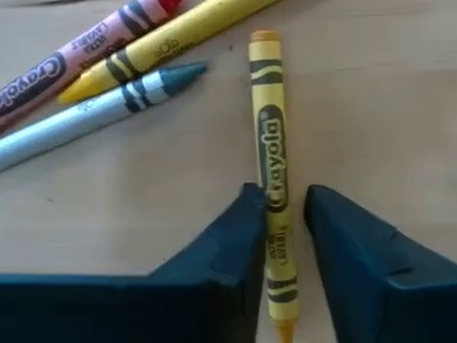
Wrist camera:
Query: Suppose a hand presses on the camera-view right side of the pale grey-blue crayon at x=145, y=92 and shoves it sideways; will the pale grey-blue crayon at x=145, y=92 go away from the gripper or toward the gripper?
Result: Away from the gripper
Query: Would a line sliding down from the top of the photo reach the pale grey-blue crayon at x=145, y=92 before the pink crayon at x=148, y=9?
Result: No
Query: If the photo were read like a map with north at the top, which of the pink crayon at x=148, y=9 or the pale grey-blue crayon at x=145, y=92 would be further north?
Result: The pink crayon
